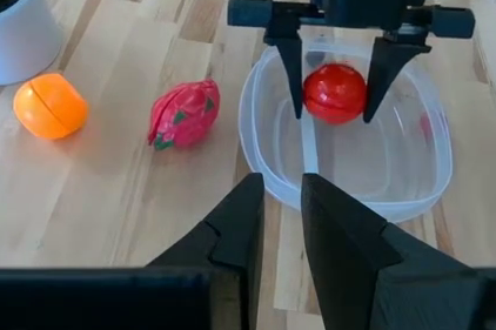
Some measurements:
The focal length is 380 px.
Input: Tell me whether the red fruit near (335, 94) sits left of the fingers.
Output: no
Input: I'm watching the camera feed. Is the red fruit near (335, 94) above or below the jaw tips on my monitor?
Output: Above.
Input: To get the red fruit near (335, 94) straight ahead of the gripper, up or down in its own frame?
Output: Down.
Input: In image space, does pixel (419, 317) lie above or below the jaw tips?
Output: Below.
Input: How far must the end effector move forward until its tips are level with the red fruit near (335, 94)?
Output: Approx. 0.206 m.
